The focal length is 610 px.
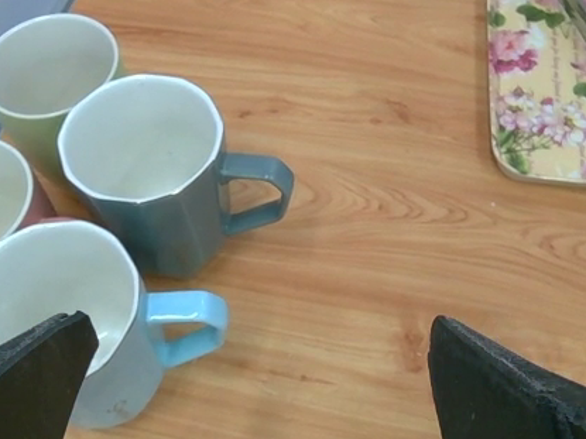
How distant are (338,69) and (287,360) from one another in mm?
235

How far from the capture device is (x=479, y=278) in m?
0.387

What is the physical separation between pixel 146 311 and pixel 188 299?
2.0 cm

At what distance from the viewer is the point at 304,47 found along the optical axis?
0.492 metres

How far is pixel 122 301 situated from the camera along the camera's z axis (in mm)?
302

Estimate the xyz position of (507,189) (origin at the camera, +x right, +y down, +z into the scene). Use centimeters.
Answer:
(14.4, -1.9, 42.0)

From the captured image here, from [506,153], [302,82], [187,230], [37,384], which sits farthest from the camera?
[302,82]

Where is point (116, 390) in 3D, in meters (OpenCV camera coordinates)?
(-0.082, 0.079, 0.275)

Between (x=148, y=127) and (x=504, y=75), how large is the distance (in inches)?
10.82

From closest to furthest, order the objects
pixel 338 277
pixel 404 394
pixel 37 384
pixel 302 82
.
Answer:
pixel 37 384 < pixel 404 394 < pixel 338 277 < pixel 302 82

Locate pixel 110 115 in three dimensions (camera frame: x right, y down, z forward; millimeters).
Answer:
(-99, -56, 329)

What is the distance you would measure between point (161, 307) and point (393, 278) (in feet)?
0.554

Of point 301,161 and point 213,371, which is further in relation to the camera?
point 301,161

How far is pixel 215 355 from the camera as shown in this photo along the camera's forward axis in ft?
1.186

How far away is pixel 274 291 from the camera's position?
1.258 feet

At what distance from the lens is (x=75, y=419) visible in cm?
29.2

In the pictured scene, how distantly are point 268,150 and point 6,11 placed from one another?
26.5 centimetres

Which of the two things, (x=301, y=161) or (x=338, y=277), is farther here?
(x=301, y=161)

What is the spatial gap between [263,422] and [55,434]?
228 mm

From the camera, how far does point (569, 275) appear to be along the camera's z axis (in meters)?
0.387

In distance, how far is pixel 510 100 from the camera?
456 mm

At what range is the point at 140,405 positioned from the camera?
313 mm
